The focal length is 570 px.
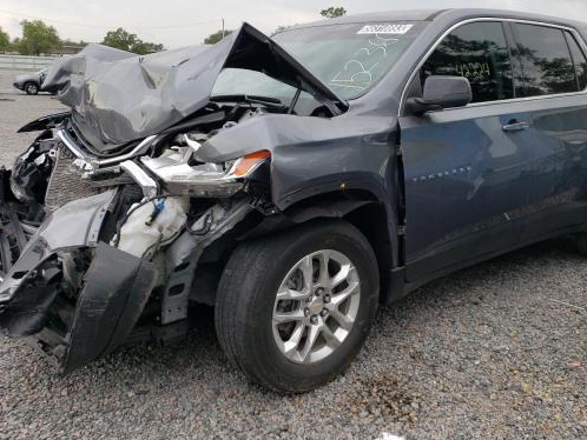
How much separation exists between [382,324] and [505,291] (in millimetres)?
1100

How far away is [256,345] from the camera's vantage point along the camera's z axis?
248 cm

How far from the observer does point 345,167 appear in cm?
263

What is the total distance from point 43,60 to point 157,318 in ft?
176

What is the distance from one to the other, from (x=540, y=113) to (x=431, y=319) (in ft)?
4.97

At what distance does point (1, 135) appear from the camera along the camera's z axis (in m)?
12.3

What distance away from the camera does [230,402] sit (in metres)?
2.69

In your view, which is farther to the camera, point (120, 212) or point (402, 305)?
point (402, 305)

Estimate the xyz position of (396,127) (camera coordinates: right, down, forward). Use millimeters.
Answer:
(519, -465, 2868)

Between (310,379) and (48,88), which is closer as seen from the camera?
(310,379)

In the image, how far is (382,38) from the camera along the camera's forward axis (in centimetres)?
331

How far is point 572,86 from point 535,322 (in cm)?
179

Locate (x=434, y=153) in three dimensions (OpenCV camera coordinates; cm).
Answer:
(74, -35, 300)

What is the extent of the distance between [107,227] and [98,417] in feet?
2.80

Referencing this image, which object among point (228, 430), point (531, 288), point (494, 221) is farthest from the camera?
point (531, 288)

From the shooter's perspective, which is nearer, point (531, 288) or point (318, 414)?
point (318, 414)

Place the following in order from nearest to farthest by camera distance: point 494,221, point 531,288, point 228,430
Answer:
point 228,430 → point 494,221 → point 531,288

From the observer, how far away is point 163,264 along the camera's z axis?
243cm

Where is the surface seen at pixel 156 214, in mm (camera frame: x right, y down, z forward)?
(-565, -22, 2404)

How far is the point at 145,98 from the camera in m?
2.87

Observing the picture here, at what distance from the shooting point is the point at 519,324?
3502mm

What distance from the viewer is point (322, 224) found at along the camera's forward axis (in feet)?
8.70

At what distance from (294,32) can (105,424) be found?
285 cm
